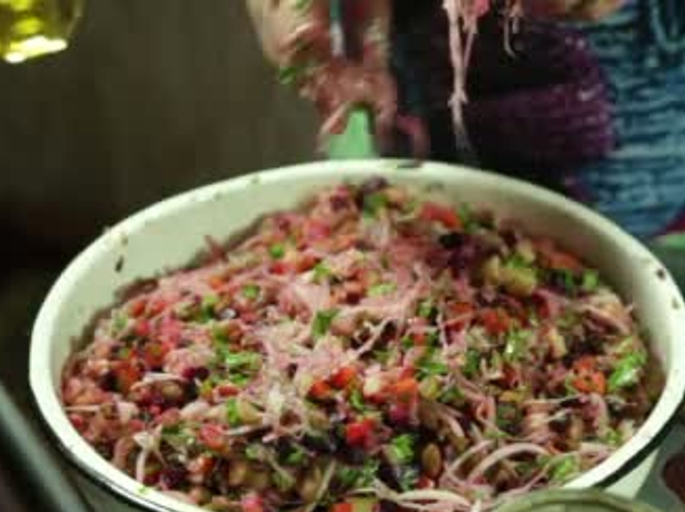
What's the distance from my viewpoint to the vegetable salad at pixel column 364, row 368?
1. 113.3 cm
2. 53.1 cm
1
